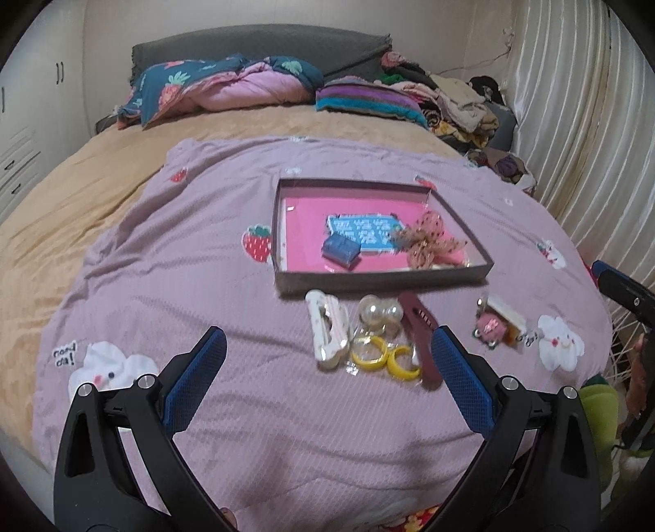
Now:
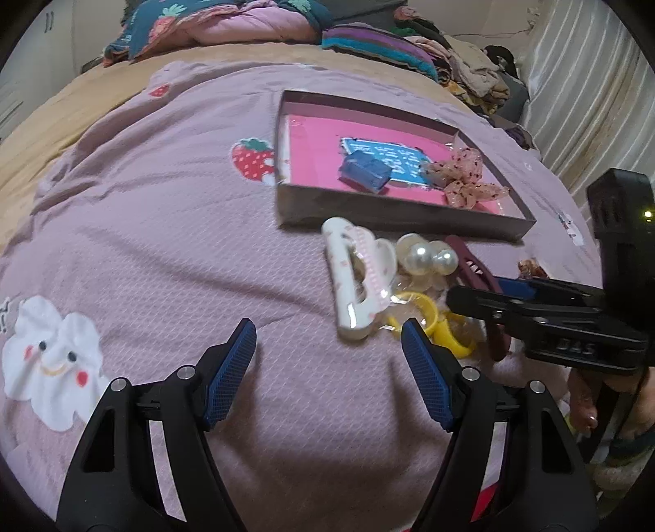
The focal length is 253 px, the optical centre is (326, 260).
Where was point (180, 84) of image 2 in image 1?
[195, 169]
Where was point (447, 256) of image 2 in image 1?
[394, 310]
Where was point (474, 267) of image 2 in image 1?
[422, 314]
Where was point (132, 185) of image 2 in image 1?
[171, 265]
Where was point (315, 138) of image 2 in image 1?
[305, 220]
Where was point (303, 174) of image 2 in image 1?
[295, 255]
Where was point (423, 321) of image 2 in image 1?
[380, 354]
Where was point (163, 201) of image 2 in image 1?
[197, 278]
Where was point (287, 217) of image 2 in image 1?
[284, 290]
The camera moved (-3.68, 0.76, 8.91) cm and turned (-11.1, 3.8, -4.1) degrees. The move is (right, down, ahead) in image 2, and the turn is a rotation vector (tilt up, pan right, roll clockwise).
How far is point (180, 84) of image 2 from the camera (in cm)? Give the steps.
Match in image 1: (195, 169)
Lens distortion: too large to triangulate
Depth ~ 30.0 cm
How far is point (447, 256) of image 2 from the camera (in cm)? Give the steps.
Match in image 1: (394, 310)
Lens distortion: too large to triangulate
Depth ~ 16.4 cm
